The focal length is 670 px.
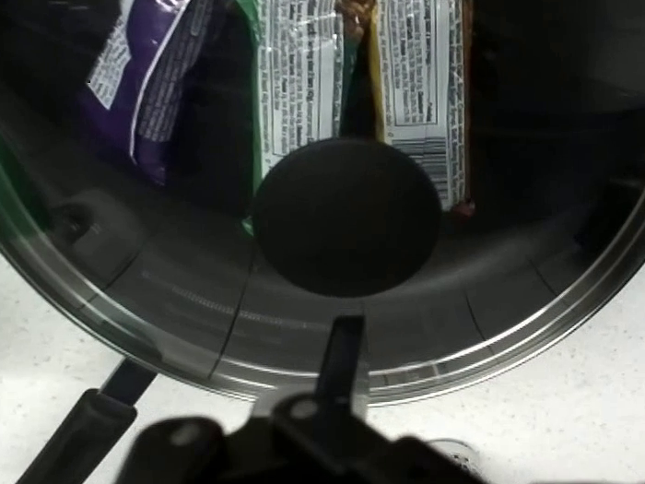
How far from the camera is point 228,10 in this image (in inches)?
10.76

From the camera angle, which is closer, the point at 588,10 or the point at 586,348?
the point at 588,10

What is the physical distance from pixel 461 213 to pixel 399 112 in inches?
2.96

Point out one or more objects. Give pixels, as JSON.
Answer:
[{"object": "glass lid", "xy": [545, 171]}]

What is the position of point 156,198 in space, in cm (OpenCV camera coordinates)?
(-7.6, -2.0, 33.1)

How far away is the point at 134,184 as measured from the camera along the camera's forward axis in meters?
0.33

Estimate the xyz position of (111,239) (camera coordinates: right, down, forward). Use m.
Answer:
(-0.095, -0.001, 0.326)

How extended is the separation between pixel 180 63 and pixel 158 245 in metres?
0.10

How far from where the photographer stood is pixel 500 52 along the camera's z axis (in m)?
0.29

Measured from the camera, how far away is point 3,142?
281 mm

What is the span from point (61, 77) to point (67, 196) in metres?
0.05

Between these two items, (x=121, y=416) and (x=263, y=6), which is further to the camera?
(x=121, y=416)

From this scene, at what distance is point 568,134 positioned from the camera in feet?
1.00

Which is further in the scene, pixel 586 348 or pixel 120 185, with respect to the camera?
pixel 586 348

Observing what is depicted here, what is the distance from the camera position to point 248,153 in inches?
12.60

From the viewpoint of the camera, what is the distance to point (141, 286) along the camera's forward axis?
0.33 m

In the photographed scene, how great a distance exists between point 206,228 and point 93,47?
94 mm

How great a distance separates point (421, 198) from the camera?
200mm
